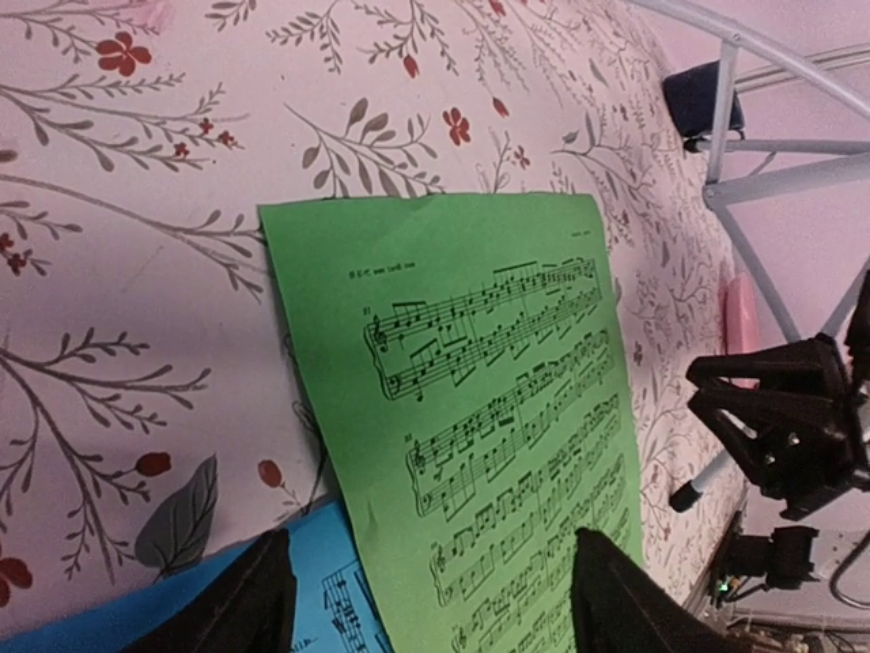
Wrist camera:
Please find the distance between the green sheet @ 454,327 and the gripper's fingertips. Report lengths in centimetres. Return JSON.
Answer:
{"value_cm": 8.5}
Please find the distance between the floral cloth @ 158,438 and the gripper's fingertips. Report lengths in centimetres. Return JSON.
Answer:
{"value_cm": 6.8}
